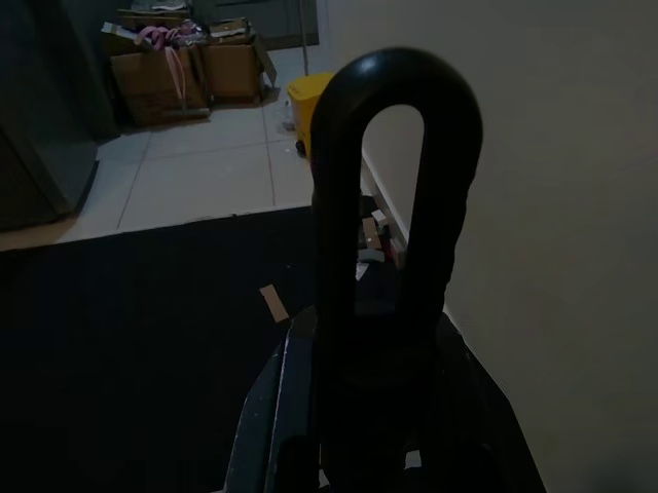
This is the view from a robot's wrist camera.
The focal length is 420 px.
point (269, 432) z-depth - 2.6 in.
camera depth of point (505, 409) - 2.8 in.
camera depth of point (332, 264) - 2.7 in.
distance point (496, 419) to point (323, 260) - 1.5 in.
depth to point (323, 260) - 2.8 in.
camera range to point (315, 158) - 2.7 in.
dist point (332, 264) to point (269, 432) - 1.1 in.
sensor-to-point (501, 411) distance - 2.8 in.
